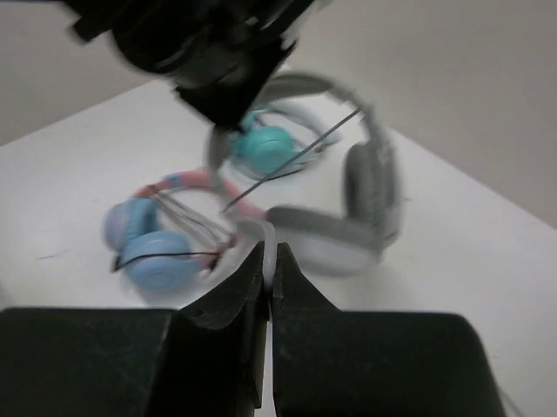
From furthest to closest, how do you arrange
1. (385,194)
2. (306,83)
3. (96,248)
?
1. (96,248)
2. (306,83)
3. (385,194)

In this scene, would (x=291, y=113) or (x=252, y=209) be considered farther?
(x=291, y=113)

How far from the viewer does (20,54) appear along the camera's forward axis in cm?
53.7

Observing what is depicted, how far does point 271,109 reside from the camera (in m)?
0.70

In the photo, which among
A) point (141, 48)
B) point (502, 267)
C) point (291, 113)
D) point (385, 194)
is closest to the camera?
point (141, 48)

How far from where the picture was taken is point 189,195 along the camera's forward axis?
0.56 metres

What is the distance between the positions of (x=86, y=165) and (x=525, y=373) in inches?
28.90

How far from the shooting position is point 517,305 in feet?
1.66

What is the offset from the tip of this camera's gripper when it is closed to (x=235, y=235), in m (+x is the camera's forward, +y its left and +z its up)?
(0.330, 0.065, -0.023)

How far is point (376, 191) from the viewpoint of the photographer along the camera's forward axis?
1.058 feet

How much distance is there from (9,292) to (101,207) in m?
0.16

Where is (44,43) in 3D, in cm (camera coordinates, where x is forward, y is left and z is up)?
(55.2, 39.4, 26.5)

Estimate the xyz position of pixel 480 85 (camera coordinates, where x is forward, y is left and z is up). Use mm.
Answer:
(553, -318, 197)

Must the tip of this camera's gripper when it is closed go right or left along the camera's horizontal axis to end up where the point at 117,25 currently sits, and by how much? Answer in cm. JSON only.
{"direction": "left", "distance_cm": 7.6}

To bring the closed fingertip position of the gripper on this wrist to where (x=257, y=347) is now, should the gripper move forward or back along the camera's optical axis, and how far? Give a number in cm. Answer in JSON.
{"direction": "back", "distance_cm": 10.4}

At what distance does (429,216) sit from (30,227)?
25.04 inches

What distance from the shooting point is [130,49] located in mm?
175

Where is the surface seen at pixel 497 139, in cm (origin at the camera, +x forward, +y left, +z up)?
(58.2, -36.4, 11.5)

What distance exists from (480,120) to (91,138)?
693 mm

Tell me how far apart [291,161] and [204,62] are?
401mm

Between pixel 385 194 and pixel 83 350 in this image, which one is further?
pixel 385 194

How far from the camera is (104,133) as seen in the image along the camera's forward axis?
2.069 ft

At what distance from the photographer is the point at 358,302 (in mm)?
485

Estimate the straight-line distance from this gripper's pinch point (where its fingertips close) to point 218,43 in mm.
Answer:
118

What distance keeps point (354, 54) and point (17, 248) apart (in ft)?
2.19

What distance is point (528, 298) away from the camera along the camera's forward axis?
0.51 metres
